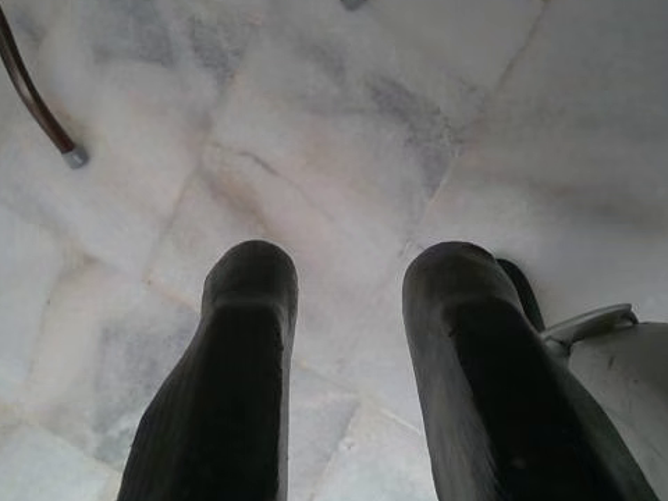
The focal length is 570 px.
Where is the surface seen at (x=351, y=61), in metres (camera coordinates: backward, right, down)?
(-0.653, 0.019, -0.212)

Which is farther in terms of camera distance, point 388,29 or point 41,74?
point 41,74

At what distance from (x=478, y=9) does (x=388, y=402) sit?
444mm

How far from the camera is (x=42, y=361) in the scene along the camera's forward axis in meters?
0.738

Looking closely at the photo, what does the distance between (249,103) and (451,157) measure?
240 mm

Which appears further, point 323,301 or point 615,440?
point 323,301

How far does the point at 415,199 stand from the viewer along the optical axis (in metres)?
0.643

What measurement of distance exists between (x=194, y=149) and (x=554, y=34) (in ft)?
1.374

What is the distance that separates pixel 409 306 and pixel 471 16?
24.05 inches

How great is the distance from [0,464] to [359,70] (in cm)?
68.9

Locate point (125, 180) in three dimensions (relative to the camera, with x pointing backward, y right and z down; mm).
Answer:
(-702, -256, -86)

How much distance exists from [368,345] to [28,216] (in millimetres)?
463

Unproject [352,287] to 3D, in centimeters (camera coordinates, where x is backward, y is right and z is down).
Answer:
(-65.9, 2.0, 4.2)

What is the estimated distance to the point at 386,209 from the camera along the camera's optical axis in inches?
25.54

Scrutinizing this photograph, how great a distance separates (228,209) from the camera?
68.0 cm

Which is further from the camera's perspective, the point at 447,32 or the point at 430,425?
the point at 447,32

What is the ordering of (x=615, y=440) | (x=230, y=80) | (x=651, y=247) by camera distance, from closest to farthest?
(x=615, y=440) → (x=651, y=247) → (x=230, y=80)

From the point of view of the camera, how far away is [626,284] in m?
0.616

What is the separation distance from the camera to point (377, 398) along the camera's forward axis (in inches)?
26.10

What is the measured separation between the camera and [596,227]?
616mm

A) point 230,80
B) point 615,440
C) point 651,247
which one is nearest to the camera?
point 615,440

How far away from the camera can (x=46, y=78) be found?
719mm

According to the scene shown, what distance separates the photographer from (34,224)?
0.730m
